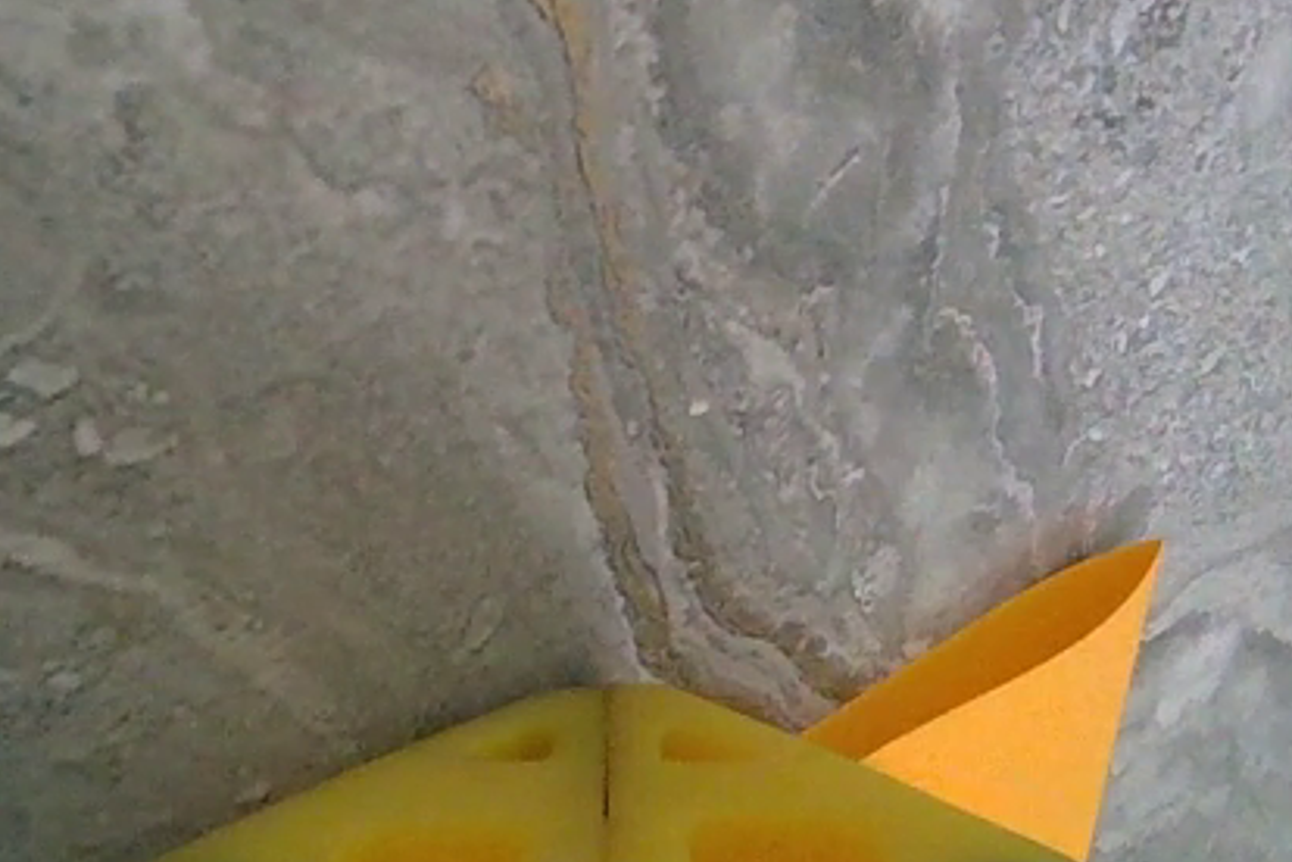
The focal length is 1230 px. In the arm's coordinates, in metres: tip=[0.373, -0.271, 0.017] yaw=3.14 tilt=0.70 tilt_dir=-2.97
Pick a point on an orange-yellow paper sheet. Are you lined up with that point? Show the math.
Orange-yellow paper sheet: at (997, 719)
Spot straight below the gripper: (585, 743)
Offset right in the picture ≈ 0.051 m
Offset up in the picture ≈ -0.021 m
Picture right, in the arm's axes = (cos(yaw), sin(yaw)) = (cos(3.14), sin(3.14)) = (-1.000, 0.002)
Picture up, in the arm's axes = (-sin(yaw), cos(yaw)) = (-0.002, -1.000)
Move = offset right × picture right + offset up × picture up = 0.051 × (-1.000, 0.002) + (-0.021) × (-0.002, -1.000) = (-0.051, 0.021) m
Target = tip + move = (0.373, -0.271) + (-0.051, 0.021) = (0.322, -0.250) m
Distance to move = √((-0.051)² + 0.021²) = 0.055 m
Lined up (within 0.02 m)? 0.055 ≥ 0.02, so no
